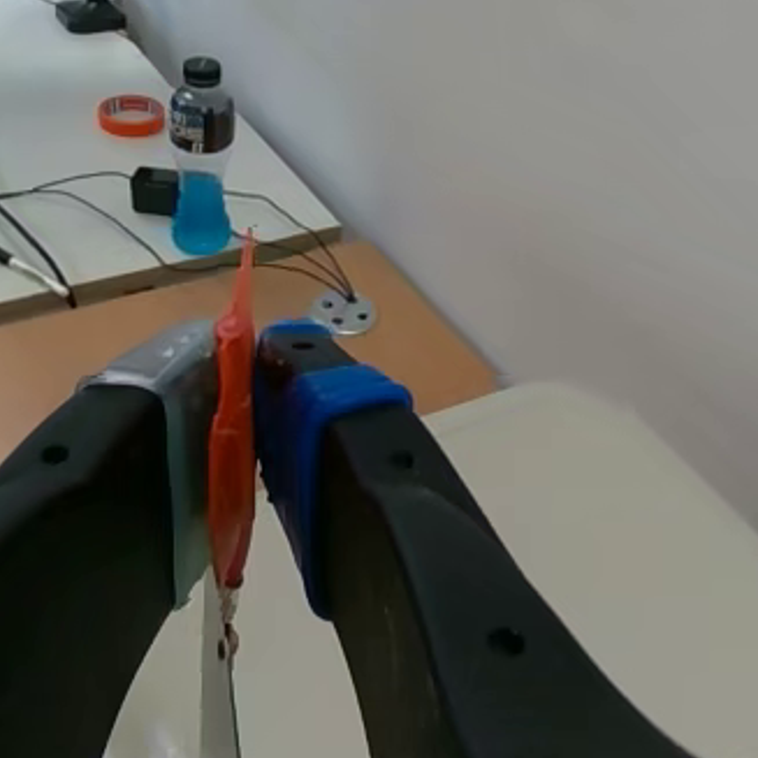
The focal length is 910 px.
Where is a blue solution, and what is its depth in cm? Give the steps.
Position in the image: (202, 228)
Edge pixels: (201, 172), (201, 256)
Apparent size = 256 - 172 = 84 px
Real size ≈ 9.8 cm
Depth = focal length × real size / apparent size = 910 × 9.8 / 84 = 106.2 cm
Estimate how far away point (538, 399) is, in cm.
61.8
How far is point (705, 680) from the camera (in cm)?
46.9
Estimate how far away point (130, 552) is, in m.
0.097
